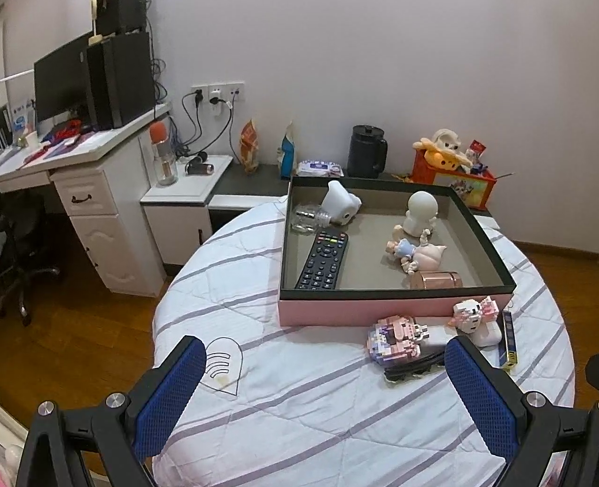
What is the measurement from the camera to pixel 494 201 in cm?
130.0

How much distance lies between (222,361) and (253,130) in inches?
43.45

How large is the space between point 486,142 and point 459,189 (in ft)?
1.190

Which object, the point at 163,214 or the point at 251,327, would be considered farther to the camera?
the point at 163,214

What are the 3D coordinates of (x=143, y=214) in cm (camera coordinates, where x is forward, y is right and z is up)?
(106.9, -64.4, 12.5)

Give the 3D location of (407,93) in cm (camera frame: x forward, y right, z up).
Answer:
(104.1, 44.0, 63.8)

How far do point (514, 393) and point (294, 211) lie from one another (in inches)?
15.83

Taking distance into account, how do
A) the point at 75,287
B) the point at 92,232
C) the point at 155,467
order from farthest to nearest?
the point at 75,287, the point at 92,232, the point at 155,467

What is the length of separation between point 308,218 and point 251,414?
285mm

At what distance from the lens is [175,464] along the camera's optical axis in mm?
196

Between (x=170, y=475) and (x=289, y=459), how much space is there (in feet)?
0.412

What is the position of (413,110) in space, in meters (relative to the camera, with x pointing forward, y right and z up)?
(1.084, 0.476, 0.577)

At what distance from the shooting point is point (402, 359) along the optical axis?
0.255 m

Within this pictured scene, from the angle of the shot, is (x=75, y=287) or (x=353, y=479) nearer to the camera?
(x=353, y=479)

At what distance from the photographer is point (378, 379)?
0.844 ft

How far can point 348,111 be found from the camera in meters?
1.128

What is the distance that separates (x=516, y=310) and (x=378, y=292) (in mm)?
229

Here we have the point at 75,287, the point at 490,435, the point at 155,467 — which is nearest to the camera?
the point at 490,435

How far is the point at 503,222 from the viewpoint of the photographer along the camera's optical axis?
4.505 ft

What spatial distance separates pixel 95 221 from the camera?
0.910 m

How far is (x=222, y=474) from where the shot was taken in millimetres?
184

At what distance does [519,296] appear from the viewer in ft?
1.070

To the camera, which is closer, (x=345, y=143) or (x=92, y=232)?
(x=92, y=232)
